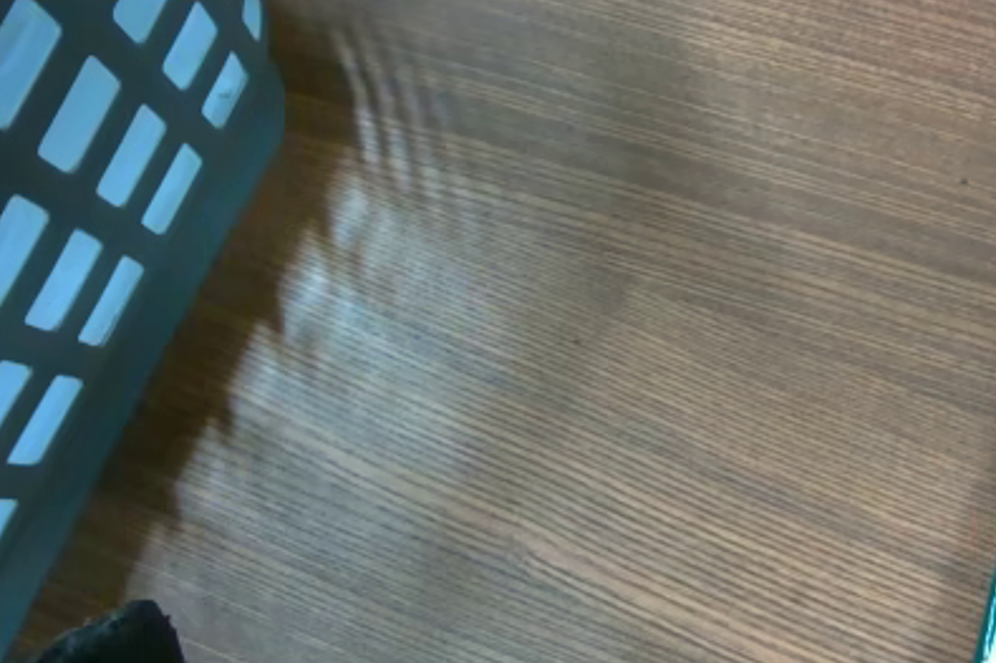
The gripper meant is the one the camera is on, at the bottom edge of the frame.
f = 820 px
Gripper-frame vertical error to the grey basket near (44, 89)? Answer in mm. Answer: You'd move 46 millimeters up.
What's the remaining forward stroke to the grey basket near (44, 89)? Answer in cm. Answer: 11.8 centimeters.
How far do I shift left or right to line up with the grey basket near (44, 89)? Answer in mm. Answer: I'd say 126 millimeters left.
